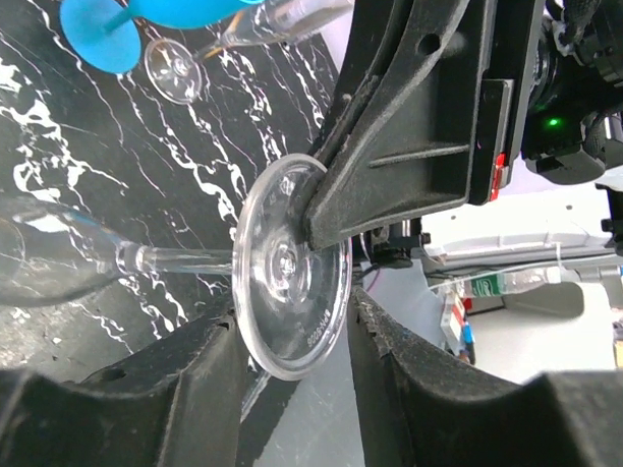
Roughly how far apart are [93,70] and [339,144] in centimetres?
32.0

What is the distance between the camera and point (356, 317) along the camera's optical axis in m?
0.116

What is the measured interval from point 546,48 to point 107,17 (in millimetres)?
367

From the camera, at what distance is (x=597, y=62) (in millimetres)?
208

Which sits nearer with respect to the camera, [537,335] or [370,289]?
[370,289]

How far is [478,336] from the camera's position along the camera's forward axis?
2998mm

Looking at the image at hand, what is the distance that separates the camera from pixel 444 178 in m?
0.183

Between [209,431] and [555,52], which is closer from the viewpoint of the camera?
[209,431]

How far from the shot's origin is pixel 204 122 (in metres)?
0.477

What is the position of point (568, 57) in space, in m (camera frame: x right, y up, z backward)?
(0.133, 0.091, -0.228)

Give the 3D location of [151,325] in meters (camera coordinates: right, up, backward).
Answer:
(-0.143, -0.082, -0.390)

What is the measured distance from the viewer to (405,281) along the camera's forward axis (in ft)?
2.718

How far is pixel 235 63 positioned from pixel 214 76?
4.6cm

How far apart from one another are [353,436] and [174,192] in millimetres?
424

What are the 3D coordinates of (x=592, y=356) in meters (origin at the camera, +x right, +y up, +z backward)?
(1.639, -0.718, -2.560)

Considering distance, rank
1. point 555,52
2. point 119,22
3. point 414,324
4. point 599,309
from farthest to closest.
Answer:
point 599,309
point 414,324
point 119,22
point 555,52

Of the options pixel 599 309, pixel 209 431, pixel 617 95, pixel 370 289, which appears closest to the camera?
pixel 209 431

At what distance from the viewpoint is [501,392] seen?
0.040 m

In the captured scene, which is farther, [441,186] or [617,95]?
[617,95]

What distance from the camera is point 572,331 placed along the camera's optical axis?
106.70 inches

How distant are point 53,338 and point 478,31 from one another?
0.336 m

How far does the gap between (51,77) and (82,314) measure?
7.58 inches

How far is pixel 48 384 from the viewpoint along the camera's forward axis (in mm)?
37
